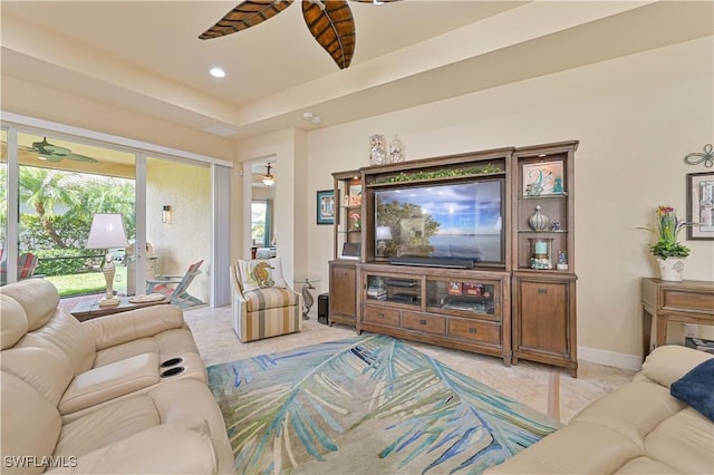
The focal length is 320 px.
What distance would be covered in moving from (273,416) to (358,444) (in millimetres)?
615

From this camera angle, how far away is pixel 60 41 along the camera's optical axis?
303cm

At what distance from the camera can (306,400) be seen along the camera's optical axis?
2270 millimetres

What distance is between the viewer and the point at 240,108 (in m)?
4.66

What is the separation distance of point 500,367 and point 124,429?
280 cm

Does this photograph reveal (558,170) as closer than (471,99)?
Yes

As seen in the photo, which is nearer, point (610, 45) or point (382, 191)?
point (610, 45)

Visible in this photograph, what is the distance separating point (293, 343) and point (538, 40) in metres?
3.67

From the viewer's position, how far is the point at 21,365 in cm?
122

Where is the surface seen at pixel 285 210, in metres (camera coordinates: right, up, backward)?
(-1.10, 0.42, -4.83)

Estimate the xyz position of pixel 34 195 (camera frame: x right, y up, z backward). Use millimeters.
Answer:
(-3589, 465, -3508)

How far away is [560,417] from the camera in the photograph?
6.88ft

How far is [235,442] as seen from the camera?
1.83 meters

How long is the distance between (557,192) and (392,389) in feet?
7.64

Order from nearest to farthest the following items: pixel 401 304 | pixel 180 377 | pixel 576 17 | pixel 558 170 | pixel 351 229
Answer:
1. pixel 180 377
2. pixel 576 17
3. pixel 558 170
4. pixel 401 304
5. pixel 351 229

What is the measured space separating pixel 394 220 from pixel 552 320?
1.91 m

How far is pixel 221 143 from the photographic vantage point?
17.4 feet

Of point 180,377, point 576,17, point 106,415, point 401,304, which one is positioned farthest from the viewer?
point 401,304

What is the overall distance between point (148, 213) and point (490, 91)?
15.5 feet

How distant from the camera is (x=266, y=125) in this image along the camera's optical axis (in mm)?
4656

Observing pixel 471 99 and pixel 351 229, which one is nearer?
pixel 471 99

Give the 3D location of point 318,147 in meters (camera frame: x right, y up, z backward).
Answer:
(-0.59, 1.37, -4.83)

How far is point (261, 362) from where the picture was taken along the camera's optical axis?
2.95 metres
